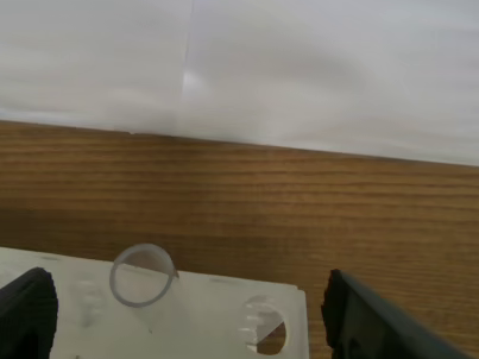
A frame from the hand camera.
- In the end effector frame, what up/down move lines me up with the translucent white rack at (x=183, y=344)? Measure in mm.
- 35 millimeters down
- What's the remaining forward stroke to the translucent white rack? Measure in mm.
- 12 millimeters
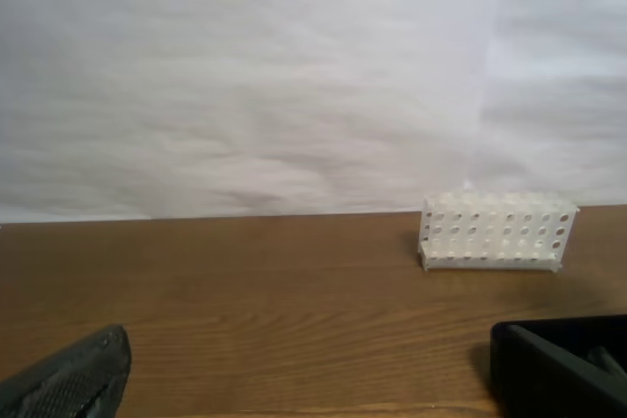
- What's the remaining forward stroke to the translucent white rack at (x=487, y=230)? Measure in mm.
- 360 millimeters
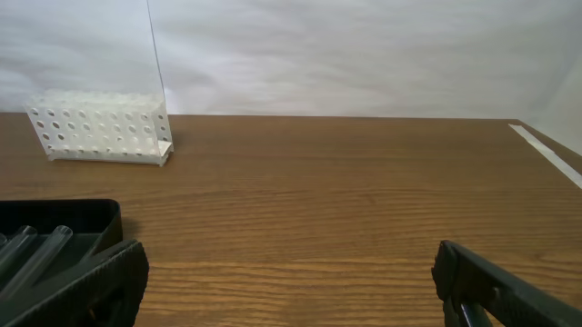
- What's the remaining forward stroke to the translucent white rack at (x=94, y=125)? Measure in mm.
- 328 millimeters
